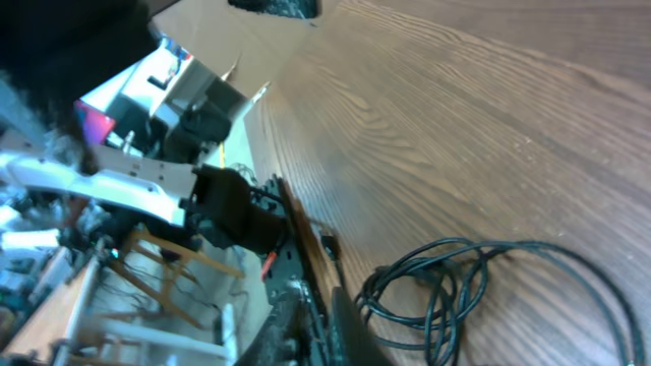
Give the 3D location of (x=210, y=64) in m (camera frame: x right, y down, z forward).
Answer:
(-0.297, -0.309, 0.869)

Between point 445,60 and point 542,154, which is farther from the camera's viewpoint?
point 445,60

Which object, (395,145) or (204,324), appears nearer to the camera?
(395,145)

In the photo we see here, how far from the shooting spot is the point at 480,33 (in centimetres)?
43.6

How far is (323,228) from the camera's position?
46.6cm

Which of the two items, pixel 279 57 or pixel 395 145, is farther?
pixel 279 57

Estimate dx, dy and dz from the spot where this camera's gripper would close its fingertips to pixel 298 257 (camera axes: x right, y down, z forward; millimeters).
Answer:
(-31, 66, 341)

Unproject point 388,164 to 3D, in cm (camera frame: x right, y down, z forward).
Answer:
(8.7, -2.3, 43.8)

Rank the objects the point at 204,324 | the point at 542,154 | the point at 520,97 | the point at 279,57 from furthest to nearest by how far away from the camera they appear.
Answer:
the point at 204,324 > the point at 279,57 > the point at 520,97 > the point at 542,154

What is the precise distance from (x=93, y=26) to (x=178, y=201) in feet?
0.883

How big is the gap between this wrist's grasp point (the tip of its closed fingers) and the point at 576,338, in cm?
22.9

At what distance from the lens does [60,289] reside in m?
1.718

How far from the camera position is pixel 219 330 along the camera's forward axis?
2.025 meters

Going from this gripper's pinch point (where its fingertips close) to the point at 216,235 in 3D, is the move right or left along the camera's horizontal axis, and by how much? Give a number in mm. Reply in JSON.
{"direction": "left", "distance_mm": 132}

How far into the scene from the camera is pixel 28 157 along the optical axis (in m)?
0.345

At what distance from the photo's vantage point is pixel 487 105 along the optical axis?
371 mm

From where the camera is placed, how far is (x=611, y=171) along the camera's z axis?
0.842 ft

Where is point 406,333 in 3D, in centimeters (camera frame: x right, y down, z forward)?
(7.9, 14.4, 30.9)

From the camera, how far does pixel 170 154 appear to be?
3.322 metres

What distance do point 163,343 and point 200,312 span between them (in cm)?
59.5

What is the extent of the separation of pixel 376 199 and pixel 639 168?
0.246 m

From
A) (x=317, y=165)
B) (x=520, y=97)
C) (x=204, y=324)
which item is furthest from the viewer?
(x=204, y=324)

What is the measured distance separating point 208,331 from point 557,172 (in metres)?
2.251

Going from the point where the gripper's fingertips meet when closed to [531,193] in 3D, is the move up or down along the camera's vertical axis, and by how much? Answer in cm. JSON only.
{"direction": "up", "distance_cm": 2.4}

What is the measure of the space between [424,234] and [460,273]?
5.8 cm

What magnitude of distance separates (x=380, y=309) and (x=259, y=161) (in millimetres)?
496

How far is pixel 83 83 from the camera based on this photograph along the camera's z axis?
146mm
